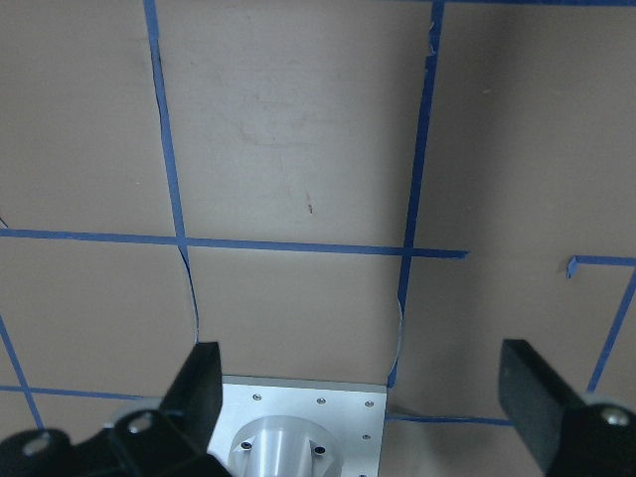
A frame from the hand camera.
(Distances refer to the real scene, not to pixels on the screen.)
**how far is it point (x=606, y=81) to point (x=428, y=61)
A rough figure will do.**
approx 15 cm

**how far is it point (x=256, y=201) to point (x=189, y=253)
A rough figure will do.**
approx 10 cm

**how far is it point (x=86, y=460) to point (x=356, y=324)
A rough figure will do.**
approx 44 cm

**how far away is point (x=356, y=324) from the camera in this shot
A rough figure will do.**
53 cm from the camera.

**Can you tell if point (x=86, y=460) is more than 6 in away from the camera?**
No.

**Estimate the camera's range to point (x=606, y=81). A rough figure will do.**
Its depth is about 39 cm.

